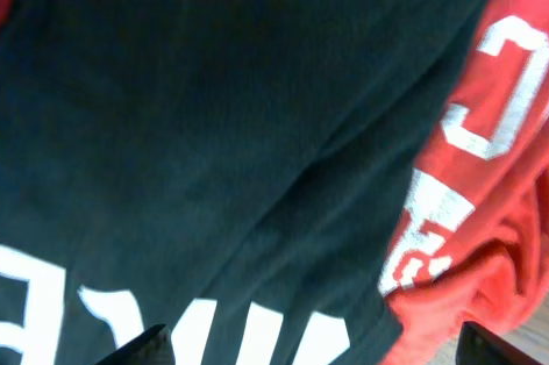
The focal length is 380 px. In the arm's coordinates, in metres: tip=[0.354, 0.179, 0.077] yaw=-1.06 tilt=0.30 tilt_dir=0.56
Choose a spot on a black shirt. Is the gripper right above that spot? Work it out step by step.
Black shirt: at (178, 174)
Spot straight below the gripper: (318, 274)
Gap right in the picture ~ -0.051 m
Gap up in the picture ~ 0.039 m
Picture right, in the arm's axes = (cos(yaw), sin(yaw)) = (cos(-1.06), sin(-1.06)) = (0.489, -0.872)
Picture up, in the arm's axes = (-sin(yaw), cos(yaw)) = (0.872, 0.489)
Move = gap right * picture right + gap up * picture up = -0.051 * (0.489, -0.872) + 0.039 * (0.872, 0.489) = (0.009, 0.064) m
New position = tip + move = (0.354, 0.179) + (0.009, 0.064) = (0.363, 0.243) m
Length of the move = sqrt(0.009**2 + 0.064**2) = 0.065 m
Lined up (within 0.02 m)? 0.065 >= 0.02, so no
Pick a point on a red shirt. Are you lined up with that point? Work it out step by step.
Red shirt: at (527, 151)
Spot straight below the gripper: (318, 274)
Gap right in the picture ~ 0.082 m
Gap up in the picture ~ 0.048 m
Picture right, in the arm's axes = (cos(yaw), sin(yaw)) = (cos(-1.06), sin(-1.06)) = (0.489, -0.872)
Picture up, in the arm's axes = (-sin(yaw), cos(yaw)) = (0.872, 0.489)
Move = gap right * picture right + gap up * picture up = 0.082 * (0.489, -0.872) + 0.048 * (0.872, 0.489) = (0.082, -0.048) m
New position = tip + move = (0.354, 0.179) + (0.082, -0.048) = (0.436, 0.131) m
Length of the move = sqrt(0.082**2 + (-0.048)**2) = 0.095 m
Lined up (within 0.02 m)? 0.095 >= 0.02, so no
